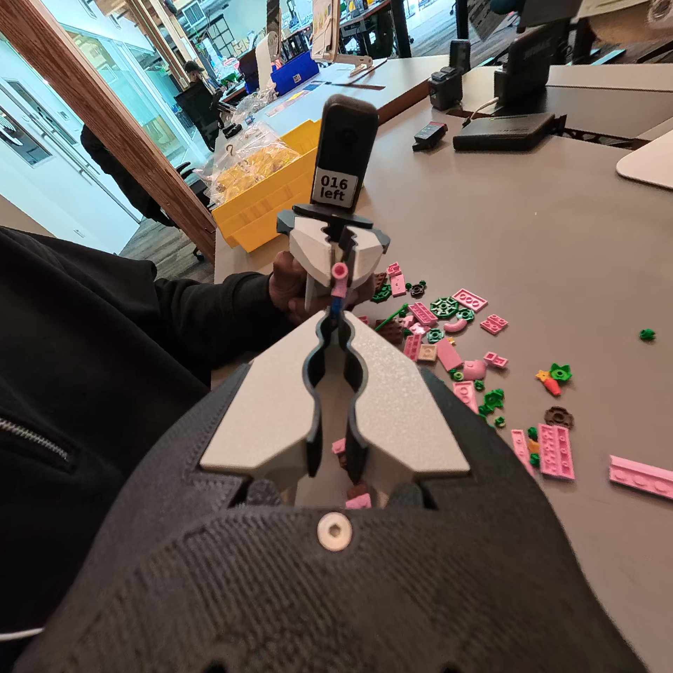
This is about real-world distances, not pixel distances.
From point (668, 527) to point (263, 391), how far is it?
22.7cm

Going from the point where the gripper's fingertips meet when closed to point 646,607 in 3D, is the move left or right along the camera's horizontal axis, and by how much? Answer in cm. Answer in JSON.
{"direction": "right", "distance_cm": 15.3}

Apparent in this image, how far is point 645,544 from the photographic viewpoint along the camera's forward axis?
0.15 meters

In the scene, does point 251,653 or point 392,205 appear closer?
point 251,653

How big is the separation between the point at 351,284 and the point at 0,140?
500.6 centimetres

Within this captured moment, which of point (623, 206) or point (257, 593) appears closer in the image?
point (257, 593)

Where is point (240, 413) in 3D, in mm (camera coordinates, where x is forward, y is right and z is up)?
(77, -26, -21)

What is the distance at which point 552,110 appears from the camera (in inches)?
17.19

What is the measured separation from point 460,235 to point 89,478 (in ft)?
1.42

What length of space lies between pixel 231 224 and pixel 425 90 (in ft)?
2.04

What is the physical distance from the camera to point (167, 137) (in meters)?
4.78

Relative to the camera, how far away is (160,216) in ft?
6.92

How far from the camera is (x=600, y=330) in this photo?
0.22m

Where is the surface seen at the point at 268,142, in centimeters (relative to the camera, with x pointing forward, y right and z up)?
(59.7, -14.4, 41.0)

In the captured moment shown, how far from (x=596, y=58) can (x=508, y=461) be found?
3.02 metres

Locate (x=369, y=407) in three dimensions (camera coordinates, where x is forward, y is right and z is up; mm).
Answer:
(79, 9, -20)

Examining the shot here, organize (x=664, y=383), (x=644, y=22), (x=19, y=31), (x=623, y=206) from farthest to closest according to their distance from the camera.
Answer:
1. (x=19, y=31)
2. (x=623, y=206)
3. (x=644, y=22)
4. (x=664, y=383)

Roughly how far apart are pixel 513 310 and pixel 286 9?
6441 millimetres

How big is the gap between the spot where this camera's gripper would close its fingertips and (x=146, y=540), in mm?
119

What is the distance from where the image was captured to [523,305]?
0.863ft

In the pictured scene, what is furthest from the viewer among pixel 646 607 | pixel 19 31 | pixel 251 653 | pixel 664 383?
pixel 19 31

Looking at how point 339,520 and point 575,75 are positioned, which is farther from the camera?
point 575,75

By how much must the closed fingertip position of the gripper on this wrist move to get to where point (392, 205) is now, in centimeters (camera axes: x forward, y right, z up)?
(31.1, 9.2, 20.1)

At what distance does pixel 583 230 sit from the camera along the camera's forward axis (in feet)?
0.94

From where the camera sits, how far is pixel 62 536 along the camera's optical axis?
6.94 inches

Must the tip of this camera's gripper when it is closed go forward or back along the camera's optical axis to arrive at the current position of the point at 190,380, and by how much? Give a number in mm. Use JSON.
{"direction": "forward", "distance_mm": 169}

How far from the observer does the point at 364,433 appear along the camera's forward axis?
7.2 cm
